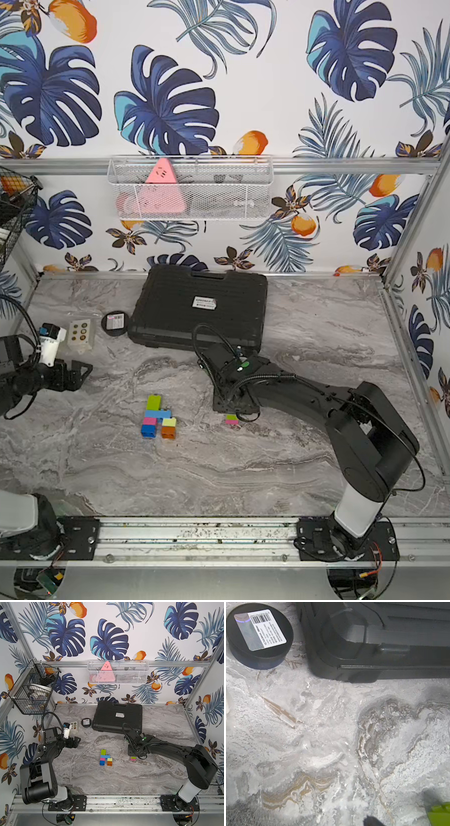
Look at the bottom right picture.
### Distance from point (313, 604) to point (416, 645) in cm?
11.9

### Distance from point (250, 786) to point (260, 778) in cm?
1.2

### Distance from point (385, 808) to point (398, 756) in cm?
6.2

